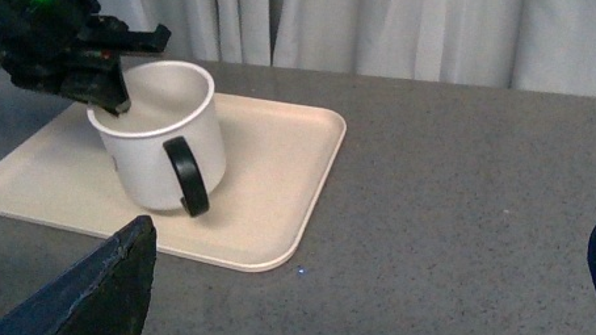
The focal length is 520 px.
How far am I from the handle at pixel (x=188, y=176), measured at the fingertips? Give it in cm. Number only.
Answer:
30.6
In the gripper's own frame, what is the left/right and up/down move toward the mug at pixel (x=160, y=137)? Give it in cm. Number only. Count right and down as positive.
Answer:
-13.3, 13.6
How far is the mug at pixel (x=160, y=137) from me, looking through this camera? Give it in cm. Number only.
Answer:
38.4
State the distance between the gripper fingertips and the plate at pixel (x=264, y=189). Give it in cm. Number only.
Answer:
39.2
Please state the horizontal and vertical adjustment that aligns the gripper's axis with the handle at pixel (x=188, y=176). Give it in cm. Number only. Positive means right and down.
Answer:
-11.3, 16.1
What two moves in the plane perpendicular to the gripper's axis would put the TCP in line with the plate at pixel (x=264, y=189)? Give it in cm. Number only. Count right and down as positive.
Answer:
-7.0, 23.1
